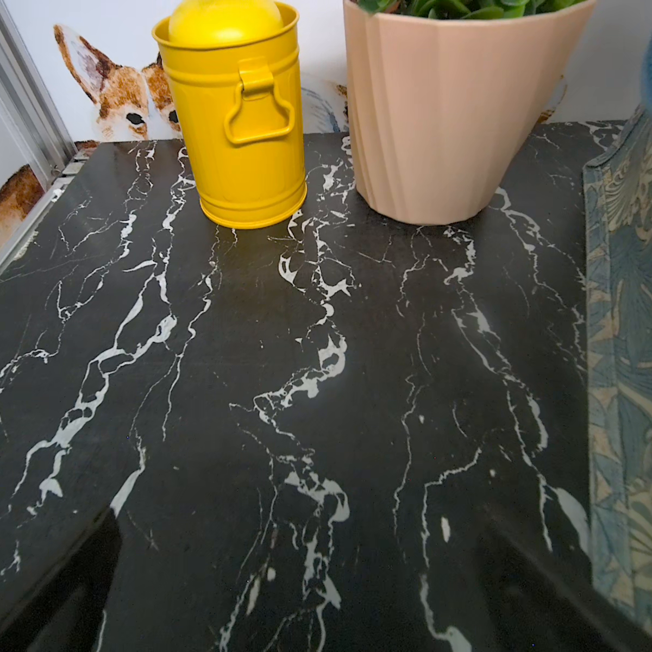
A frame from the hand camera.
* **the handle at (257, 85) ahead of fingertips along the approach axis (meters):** 0.183
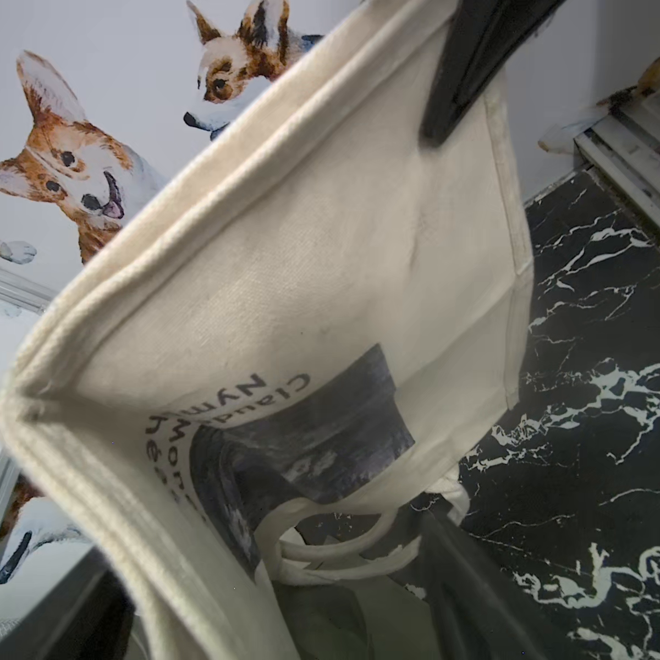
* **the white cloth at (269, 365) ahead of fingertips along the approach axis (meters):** 0.045
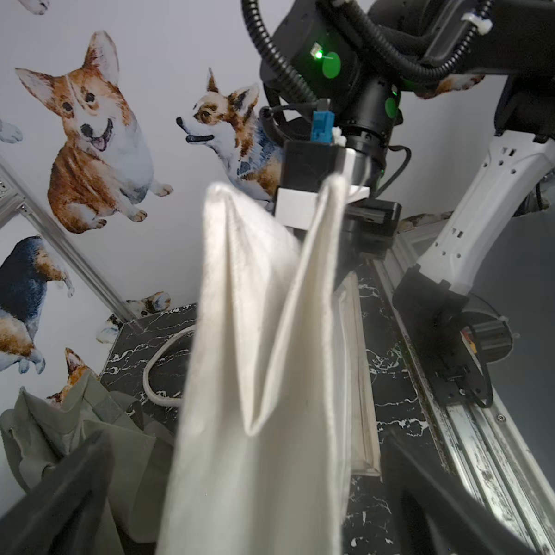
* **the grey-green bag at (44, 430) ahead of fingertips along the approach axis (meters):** 0.219
